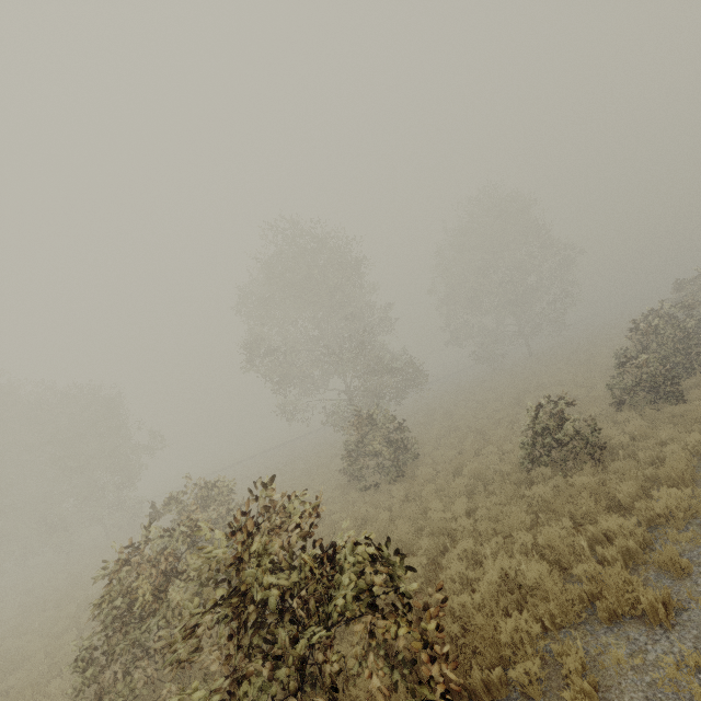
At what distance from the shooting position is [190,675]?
7.79m

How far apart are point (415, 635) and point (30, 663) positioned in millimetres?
13282

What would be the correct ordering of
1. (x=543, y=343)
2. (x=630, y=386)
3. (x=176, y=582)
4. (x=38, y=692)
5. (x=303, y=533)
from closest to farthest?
(x=303, y=533) → (x=176, y=582) → (x=38, y=692) → (x=630, y=386) → (x=543, y=343)

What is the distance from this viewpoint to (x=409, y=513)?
10703mm

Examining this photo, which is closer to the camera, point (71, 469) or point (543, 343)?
point (71, 469)

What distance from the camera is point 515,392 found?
22.4 metres

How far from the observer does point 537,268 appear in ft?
113

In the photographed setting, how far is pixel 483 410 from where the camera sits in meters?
22.2

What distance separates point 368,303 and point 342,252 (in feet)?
16.7

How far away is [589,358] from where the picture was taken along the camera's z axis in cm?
2406

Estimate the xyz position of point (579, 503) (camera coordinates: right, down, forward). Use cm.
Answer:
(512, 341, 783)

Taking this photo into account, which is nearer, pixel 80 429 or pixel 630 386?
pixel 630 386

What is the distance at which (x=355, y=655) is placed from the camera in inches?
171

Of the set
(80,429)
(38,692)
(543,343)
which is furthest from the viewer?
(543,343)

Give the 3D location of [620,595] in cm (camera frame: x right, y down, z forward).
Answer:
(394, 357, 511)

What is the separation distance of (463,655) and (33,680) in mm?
11804

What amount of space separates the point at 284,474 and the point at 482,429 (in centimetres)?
1490

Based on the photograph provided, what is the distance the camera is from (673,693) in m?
4.03

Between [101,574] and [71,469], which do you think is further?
[71,469]

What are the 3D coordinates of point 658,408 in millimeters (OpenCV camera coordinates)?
(10494, 1957, 11930)

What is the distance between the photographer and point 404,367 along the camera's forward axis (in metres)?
27.6
